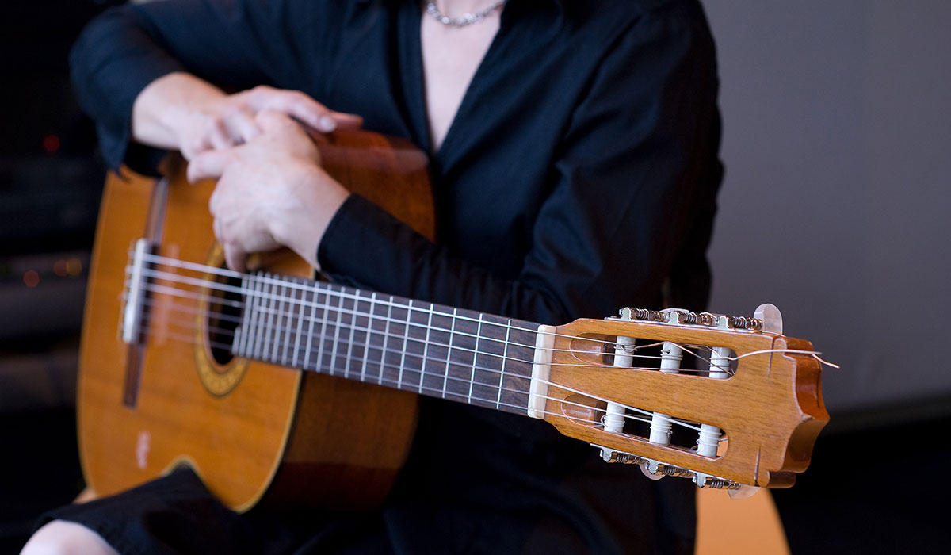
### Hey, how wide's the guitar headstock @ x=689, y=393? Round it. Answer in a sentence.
My estimate is 8 cm.

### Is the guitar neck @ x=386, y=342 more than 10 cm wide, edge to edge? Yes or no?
No.

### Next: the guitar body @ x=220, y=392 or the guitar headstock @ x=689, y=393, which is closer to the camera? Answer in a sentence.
The nearer one is the guitar headstock.

